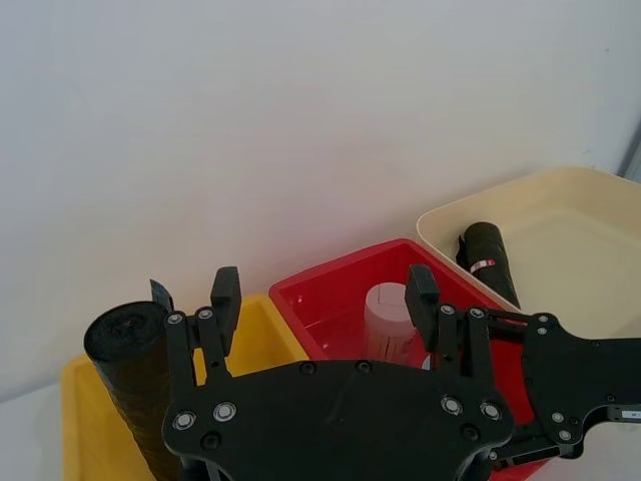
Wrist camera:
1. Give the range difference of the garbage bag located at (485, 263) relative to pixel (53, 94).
8.4 in.
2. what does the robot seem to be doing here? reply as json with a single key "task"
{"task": "sorting or picking up items from plastic bins"}
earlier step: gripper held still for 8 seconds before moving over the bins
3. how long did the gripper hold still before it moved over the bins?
8 seconds
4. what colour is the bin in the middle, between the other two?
bright red
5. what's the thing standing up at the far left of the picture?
it's a thick black roll, which looks like a roll of plastic bags.
